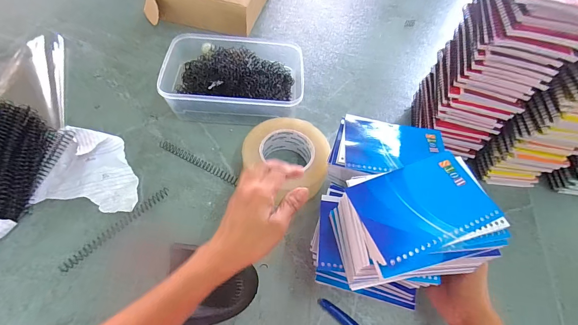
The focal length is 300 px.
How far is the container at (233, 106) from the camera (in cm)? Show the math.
Opposite edges: (158, 73), (304, 86)
Real size ≈ 26.3 cm
Apparent size = sqrt((304 - 158)^2 + (86 - 73)^2) = 147 px
Depth = focal length * real size / apparent size = 300 * 26.3 / 147 = 53.7 cm
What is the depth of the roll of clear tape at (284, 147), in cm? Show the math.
Opposite edges: (241, 152), (330, 152)
Real size ≈ 13.7 cm
Apparent size = 330 - 241 = 89 px
Depth = focal length * real size / apparent size = 300 * 13.7 / 89 = 46.2 cm
